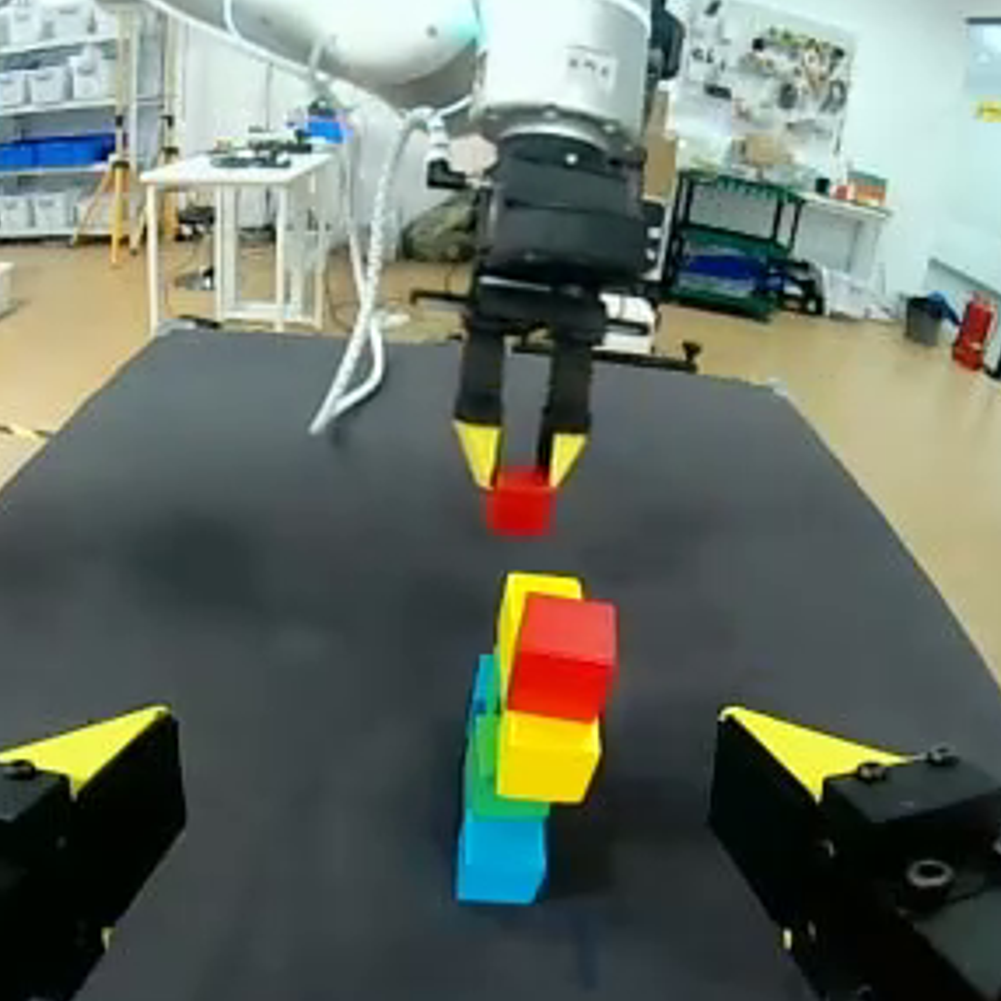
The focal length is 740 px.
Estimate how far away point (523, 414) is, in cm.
64.6
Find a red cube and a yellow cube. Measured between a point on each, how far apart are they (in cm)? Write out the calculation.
Red cube: at (565, 645), depth ≈ 22.2 cm
Yellow cube: at (547, 757), depth ≈ 22.6 cm
Gap across the image ≈ 4.0 cm
Depth gap = 22.6 - 22.2 = 0.4 cm
Total distance = sqrt(gap across the image^2 + depth gap^2) = sqrt(4.0^2 + 0.4^2) = 4.0 cm
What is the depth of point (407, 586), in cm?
42.2
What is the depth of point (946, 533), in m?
2.025
